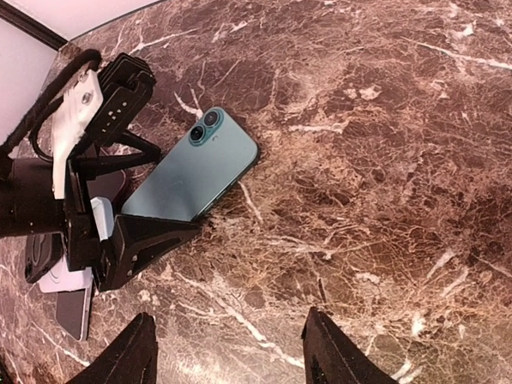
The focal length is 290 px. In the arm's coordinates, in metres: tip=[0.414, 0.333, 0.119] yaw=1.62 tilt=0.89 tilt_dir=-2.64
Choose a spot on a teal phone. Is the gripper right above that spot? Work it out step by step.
Teal phone: at (215, 154)
Where the gripper would land: (306, 301)
Offset right in the image: about -0.066 m
Offset up in the image: about 0.116 m
Image right, in the arm's axes = (cos(yaw), sin(yaw)) = (cos(1.62), sin(1.62)) = (-0.049, 0.999)
Image up, in the arm's axes = (-sin(yaw), cos(yaw)) = (-0.999, -0.049)
Move = offset right * image right + offset up * image up = -0.066 * (-0.049, 0.999) + 0.116 * (-0.999, -0.049) = (-0.113, -0.072) m
New position = tip + move = (0.414, 0.333) + (-0.113, -0.072) = (0.301, 0.261) m
Length of the move = sqrt((-0.113)^2 + (-0.072)^2) = 0.134 m
Lined up (within 0.02 m)? 0.134 >= 0.02, so no
